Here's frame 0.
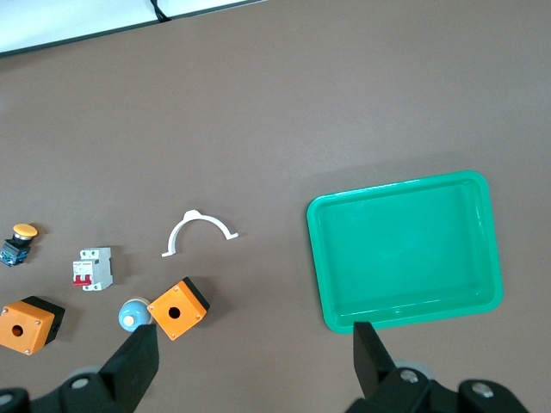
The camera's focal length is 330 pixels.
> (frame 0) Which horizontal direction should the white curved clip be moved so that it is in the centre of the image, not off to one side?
Right
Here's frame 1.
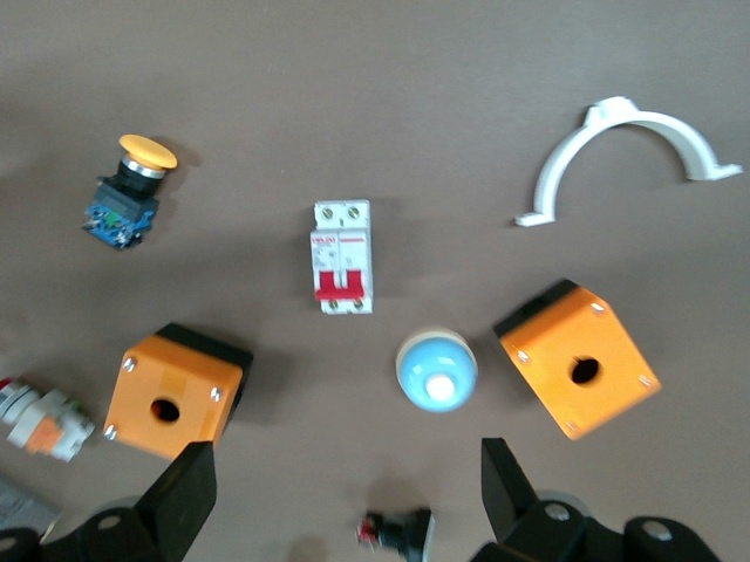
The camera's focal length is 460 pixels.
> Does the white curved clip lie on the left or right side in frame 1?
Right
